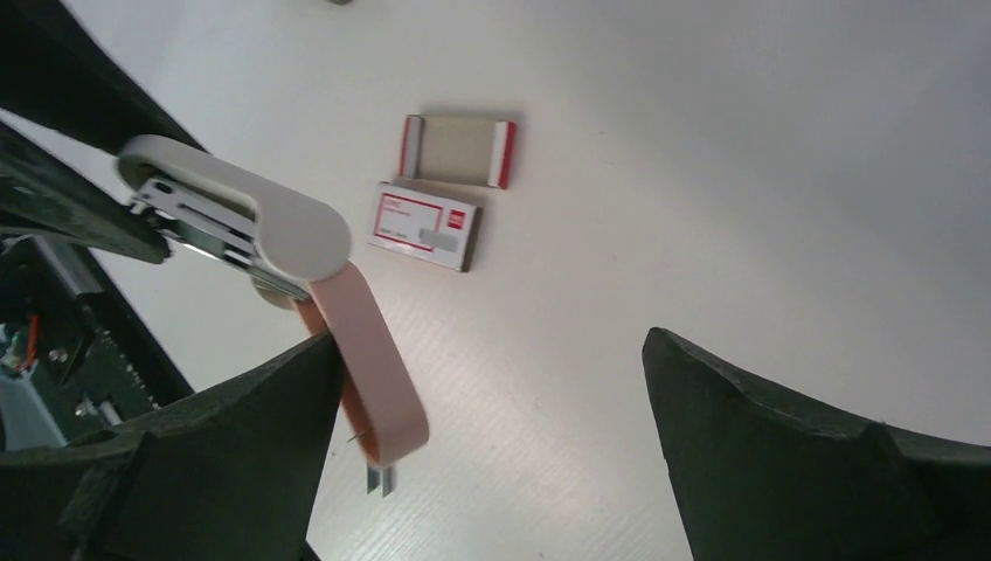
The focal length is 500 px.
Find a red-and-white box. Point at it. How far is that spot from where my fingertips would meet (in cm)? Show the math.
Where the fingertips would meet: pixel (493, 338), depth ~ 14.9 cm
Red-and-white box: pixel (456, 146), depth ~ 29.5 cm
Ahead = object depth - fingertip depth = 29.5 - 14.9 = 14.6 cm
Right of the fingertips ~ -2.4 cm
Down from the fingertips ~ -9.6 cm
Distance = sqrt(ahead**2 + right**2 + down**2) = sqrt(14.6**2 + (-2.4)**2 + (-9.6)**2) = 17.6 cm
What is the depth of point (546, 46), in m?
0.27
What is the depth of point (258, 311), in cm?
36.6
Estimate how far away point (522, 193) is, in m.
0.28
